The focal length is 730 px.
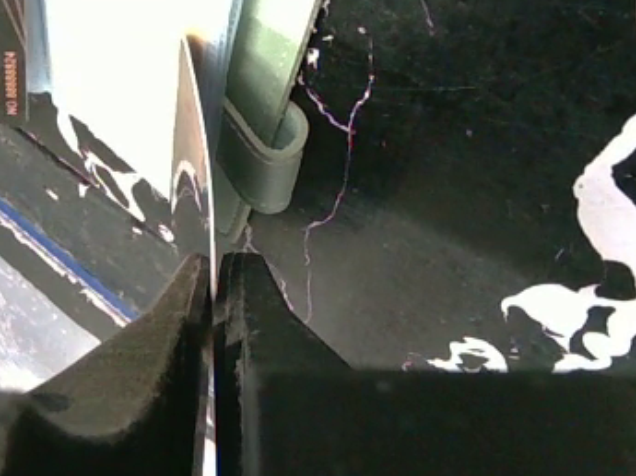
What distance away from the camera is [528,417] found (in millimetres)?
35

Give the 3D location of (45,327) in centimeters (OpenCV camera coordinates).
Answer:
(-15.4, 5.0, 40.3)

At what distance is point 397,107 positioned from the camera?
0.455ft

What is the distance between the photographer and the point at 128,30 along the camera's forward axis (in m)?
0.160

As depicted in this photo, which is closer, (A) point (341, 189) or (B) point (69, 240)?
(A) point (341, 189)

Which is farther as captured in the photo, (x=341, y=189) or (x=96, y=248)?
(x=96, y=248)

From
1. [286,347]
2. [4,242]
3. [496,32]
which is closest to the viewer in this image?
[286,347]

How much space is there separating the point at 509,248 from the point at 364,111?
0.127ft

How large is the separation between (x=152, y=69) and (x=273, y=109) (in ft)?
0.115

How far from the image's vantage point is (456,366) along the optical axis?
0.615 ft

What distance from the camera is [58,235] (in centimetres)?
30.1

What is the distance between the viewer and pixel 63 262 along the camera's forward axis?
1.006 ft

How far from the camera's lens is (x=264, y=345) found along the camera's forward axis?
0.310ft

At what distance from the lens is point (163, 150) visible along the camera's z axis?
0.186m

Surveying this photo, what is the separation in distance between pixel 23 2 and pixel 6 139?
0.114 metres

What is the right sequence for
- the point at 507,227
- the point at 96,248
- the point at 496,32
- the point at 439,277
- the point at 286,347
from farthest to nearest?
the point at 96,248, the point at 439,277, the point at 507,227, the point at 496,32, the point at 286,347

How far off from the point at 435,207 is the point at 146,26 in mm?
74

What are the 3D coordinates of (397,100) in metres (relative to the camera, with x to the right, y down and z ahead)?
(0.015, -0.026, 0.137)

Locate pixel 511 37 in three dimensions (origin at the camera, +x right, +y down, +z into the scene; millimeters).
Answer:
(30, -32, 115)

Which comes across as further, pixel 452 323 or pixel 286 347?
pixel 452 323

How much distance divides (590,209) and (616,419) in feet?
0.324

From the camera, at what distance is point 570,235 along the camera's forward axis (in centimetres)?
13.4

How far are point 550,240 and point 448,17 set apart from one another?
46 mm
